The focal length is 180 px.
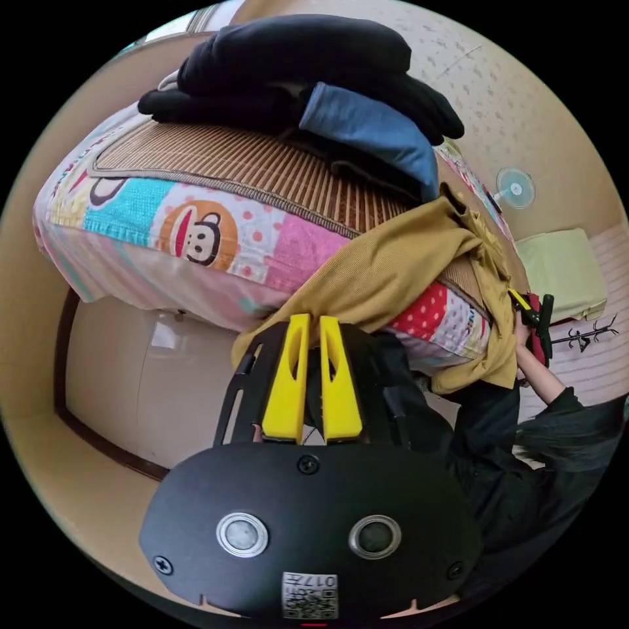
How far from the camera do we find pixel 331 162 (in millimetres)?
221

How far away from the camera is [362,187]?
252 mm

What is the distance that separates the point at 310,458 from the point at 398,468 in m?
0.028

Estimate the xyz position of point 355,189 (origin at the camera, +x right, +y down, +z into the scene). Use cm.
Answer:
(5.9, -20.7, 24.3)

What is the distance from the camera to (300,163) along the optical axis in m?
0.221

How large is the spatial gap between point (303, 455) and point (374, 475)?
0.023 metres

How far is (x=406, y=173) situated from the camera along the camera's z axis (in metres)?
0.214

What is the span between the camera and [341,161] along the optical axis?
0.709 feet

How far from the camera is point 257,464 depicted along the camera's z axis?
0.146 feet

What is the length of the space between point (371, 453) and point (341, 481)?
0.013 meters

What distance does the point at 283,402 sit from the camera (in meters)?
0.070

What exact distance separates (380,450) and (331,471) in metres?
0.017

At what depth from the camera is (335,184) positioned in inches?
9.07

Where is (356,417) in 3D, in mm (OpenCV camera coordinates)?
(15, 38, 66)

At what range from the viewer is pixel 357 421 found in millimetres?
65

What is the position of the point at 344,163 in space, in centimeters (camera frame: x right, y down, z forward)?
(4.2, -24.2, 21.9)
